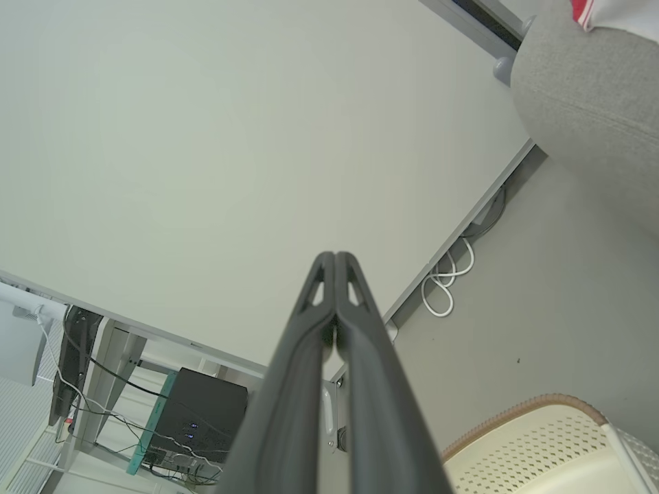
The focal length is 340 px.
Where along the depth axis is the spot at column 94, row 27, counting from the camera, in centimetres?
About 56.4 centimetres.
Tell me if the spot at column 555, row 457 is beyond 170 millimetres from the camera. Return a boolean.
True
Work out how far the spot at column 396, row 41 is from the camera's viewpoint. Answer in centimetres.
About 59.3 centimetres.
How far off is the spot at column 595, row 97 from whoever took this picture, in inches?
About 9.8 inches.
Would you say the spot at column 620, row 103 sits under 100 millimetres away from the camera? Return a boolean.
False
